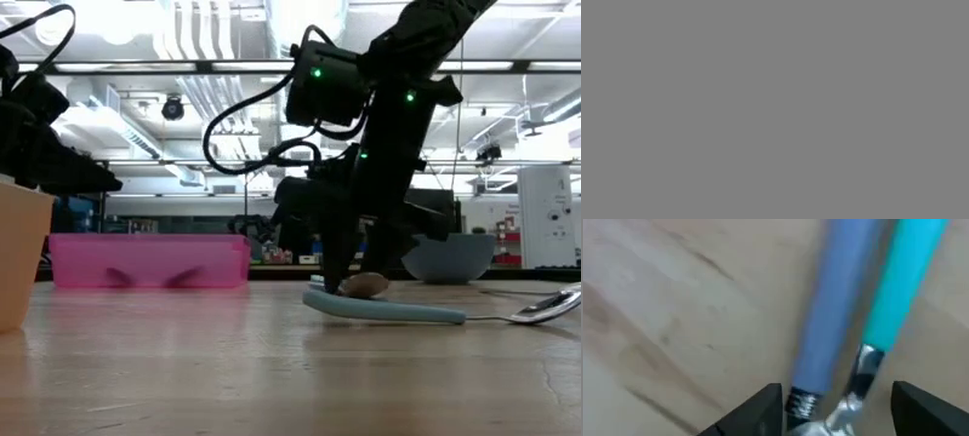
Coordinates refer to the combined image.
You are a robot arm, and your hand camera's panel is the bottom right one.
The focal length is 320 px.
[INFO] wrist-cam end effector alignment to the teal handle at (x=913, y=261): 1.9 cm right, 4.6 cm up
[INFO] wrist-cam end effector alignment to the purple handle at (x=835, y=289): 0.4 cm left, 3.5 cm up
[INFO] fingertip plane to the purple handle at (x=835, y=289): 1.6 cm
